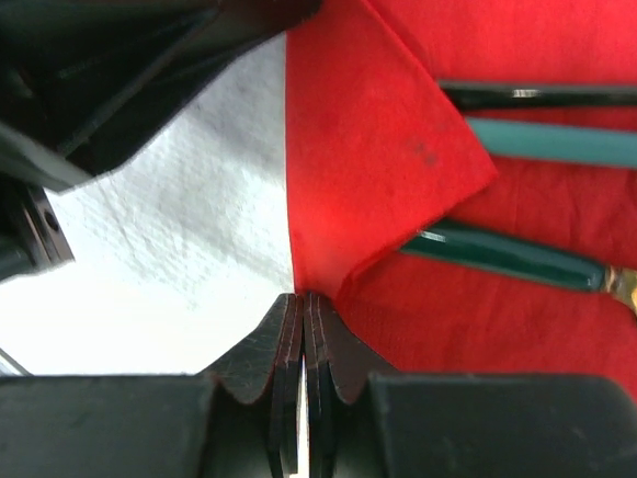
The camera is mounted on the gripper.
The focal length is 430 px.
Which is closer: the surface at (x=101, y=265), the surface at (x=490, y=155)?
Answer: surface at (x=490, y=155)
Which is closer: the surface at (x=200, y=16), the surface at (x=232, y=136)?
Answer: surface at (x=200, y=16)
Which is closer: the surface at (x=423, y=291), the surface at (x=578, y=48)?
Answer: surface at (x=578, y=48)
distance from camera to the surface at (x=477, y=38)? (Unit: mm)
Answer: 112
how far the surface at (x=423, y=291) from the surface at (x=490, y=155)
(Unit: mm)
Answer: 46
